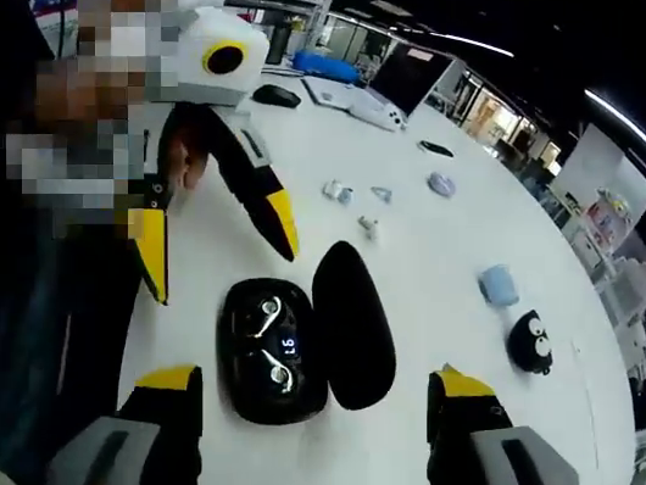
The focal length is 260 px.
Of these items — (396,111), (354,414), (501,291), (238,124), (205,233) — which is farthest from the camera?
(396,111)

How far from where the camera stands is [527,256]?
379 millimetres

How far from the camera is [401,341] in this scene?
0.18 m

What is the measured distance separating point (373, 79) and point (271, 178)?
2.763 ft

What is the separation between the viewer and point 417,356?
177 mm

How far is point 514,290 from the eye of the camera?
0.23m

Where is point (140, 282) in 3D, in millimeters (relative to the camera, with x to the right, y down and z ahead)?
(-130, 27, 149)

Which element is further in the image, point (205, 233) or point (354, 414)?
point (205, 233)

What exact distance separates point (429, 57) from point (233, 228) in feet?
2.36

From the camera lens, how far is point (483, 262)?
0.986 feet

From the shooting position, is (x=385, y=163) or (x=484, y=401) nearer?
(x=484, y=401)

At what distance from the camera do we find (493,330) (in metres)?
0.22

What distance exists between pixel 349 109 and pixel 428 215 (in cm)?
35.7

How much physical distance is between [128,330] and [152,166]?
103mm

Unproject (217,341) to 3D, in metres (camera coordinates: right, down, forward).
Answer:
(-0.065, 0.061, 0.141)

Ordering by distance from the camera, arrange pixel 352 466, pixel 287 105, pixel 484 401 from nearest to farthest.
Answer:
1. pixel 484 401
2. pixel 352 466
3. pixel 287 105

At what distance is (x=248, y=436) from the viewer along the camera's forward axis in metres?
0.11

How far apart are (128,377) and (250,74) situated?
0.20 metres

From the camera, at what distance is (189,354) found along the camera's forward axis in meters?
0.13

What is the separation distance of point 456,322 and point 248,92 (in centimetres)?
26.2

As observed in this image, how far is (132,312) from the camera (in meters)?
0.13

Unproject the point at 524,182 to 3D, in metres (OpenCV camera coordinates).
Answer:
(3.961, -1.225, 3.815)

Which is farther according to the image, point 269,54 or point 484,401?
point 269,54
